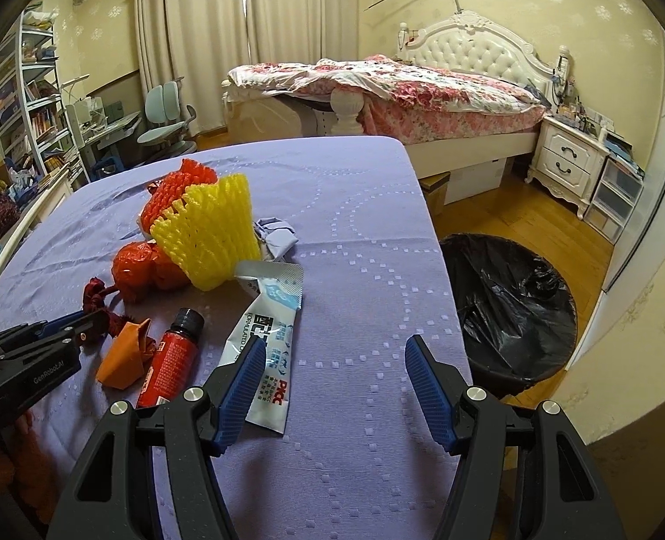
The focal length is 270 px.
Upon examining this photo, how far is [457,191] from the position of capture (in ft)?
4.198

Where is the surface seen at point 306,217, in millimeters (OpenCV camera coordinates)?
(-23, -46, 237)

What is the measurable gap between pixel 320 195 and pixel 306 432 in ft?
0.693

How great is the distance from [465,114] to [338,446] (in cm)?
120.9

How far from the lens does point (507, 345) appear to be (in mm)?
341

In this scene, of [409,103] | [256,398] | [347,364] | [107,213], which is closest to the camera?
[256,398]

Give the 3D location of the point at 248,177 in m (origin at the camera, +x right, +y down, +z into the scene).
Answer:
(-0.103, -0.114, 0.309)

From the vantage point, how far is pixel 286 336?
137 millimetres

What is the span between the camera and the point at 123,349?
12.7cm

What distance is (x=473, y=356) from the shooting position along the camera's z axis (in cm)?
35.6

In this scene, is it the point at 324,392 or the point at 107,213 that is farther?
the point at 107,213

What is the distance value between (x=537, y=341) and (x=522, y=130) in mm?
1604

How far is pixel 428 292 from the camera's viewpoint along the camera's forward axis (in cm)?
16.9

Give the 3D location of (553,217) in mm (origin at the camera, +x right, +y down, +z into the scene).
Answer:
(1380, -332, 1269)

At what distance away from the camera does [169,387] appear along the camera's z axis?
0.378 ft

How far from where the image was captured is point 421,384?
0.092m

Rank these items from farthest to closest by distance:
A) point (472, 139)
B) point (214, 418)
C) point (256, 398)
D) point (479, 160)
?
1. point (479, 160)
2. point (472, 139)
3. point (256, 398)
4. point (214, 418)

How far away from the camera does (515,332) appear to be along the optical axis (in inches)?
13.73

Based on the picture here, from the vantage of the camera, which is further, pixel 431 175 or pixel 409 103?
pixel 431 175

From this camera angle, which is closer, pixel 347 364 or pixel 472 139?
pixel 347 364

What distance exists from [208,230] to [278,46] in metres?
3.161

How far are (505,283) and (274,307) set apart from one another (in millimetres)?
423

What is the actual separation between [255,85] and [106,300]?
4.149 feet
